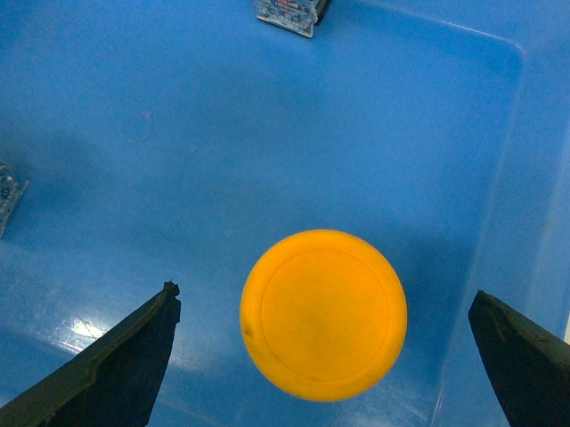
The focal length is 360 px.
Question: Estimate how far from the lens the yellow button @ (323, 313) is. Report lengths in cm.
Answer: 7.9

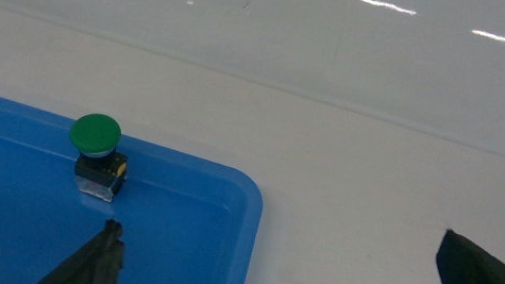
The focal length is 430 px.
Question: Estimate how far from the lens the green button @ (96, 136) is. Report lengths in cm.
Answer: 31.8

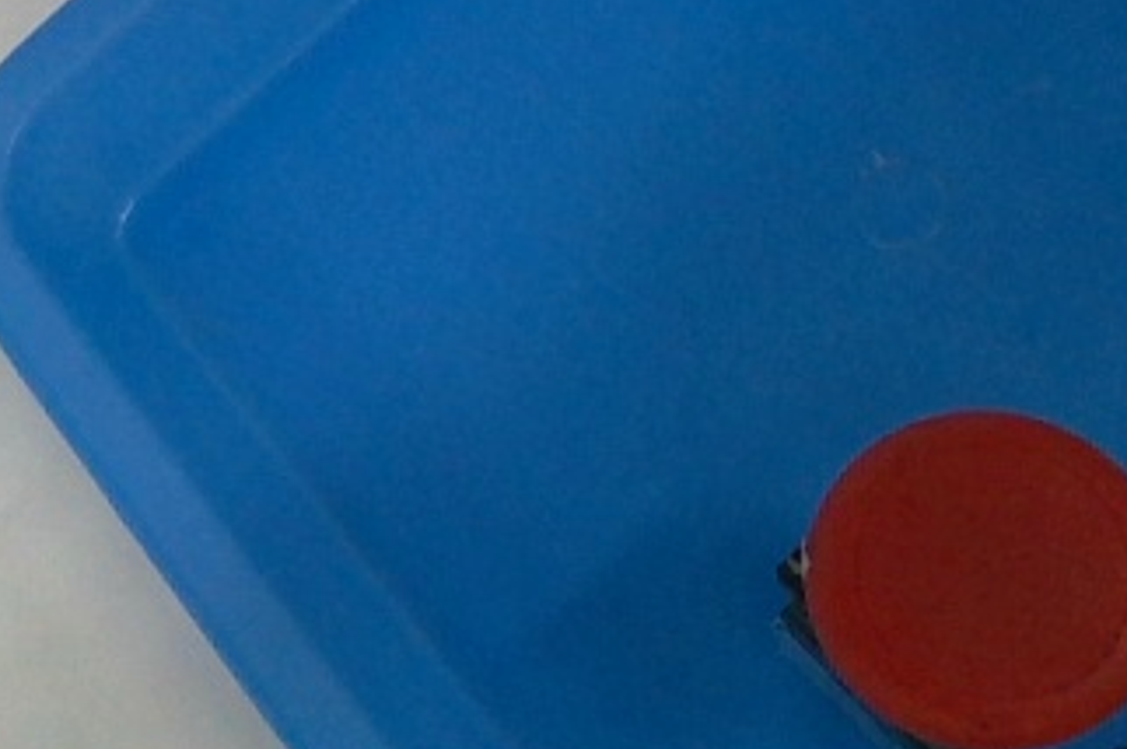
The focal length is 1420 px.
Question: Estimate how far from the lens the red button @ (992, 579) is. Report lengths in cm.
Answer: 15.2

